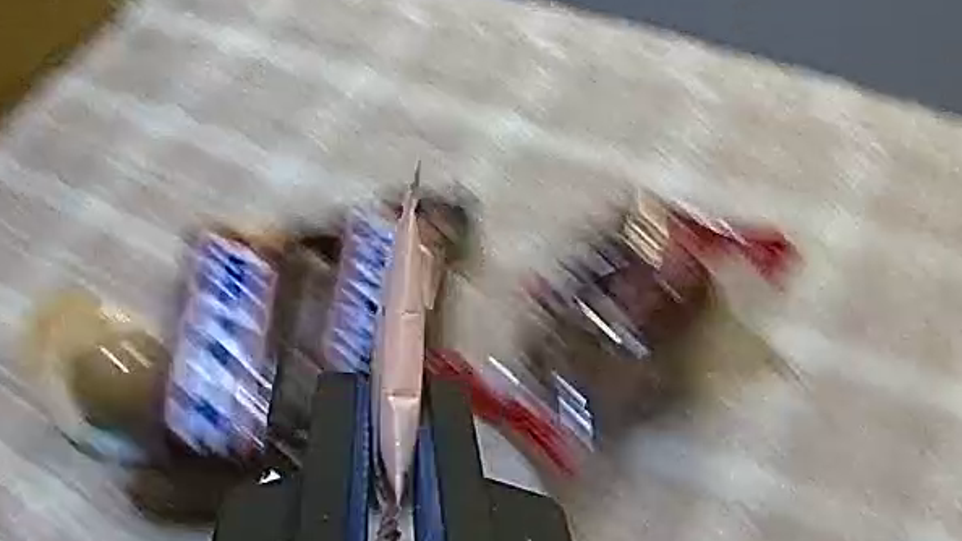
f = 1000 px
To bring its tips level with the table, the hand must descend 92 mm.
